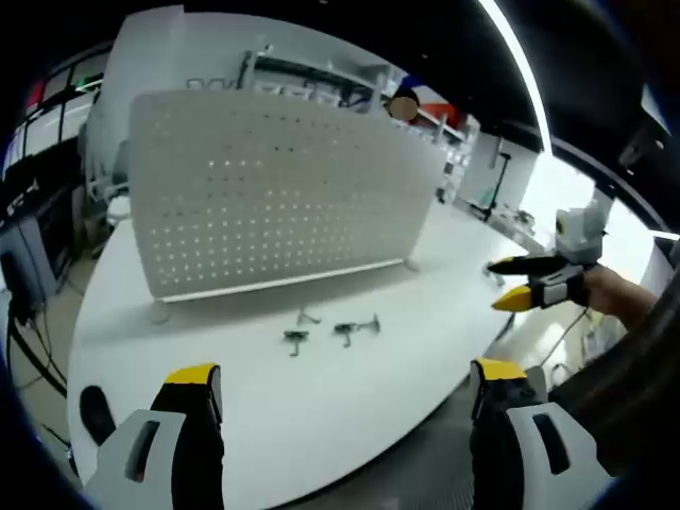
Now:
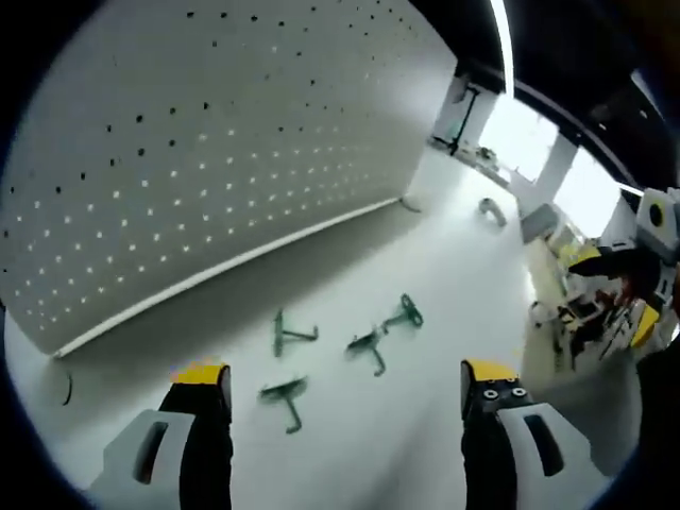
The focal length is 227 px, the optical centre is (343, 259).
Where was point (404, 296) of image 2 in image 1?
[374, 314]
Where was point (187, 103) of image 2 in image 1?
[274, 203]
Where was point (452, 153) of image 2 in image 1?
[485, 219]
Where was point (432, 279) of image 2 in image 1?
[404, 311]
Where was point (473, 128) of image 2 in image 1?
[513, 191]
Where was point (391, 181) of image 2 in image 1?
[398, 243]
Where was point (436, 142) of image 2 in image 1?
[471, 209]
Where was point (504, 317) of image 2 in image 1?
[458, 344]
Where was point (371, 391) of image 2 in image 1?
[339, 352]
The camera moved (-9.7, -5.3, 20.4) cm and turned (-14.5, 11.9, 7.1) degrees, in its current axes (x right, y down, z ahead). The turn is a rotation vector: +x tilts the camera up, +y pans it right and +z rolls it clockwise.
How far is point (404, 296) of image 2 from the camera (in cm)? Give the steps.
Same point in image 1: (374, 314)
Lens distortion: small
Without the rotation = (374, 314) rotated by (14.5, -11.9, -7.1) degrees = (329, 254)
Parallax in x = 329 − 404 = -75 px
Pixels from centre = 329 − 343 = -14 px
Depth = (focal length × move right − pixels from centre × move ahead) / parallax = (227 × (-9.7) − (-14) × 20.4) / (-75) = (-2201.9 − (-285.6)) / (-75) = -1916.3 / (-75) = 25.6 cm
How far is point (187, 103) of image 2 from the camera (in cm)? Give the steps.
Same point in image 1: (274, 203)
Lens distortion: too large to triangulate
Depth by eye ≈ 10.3 cm
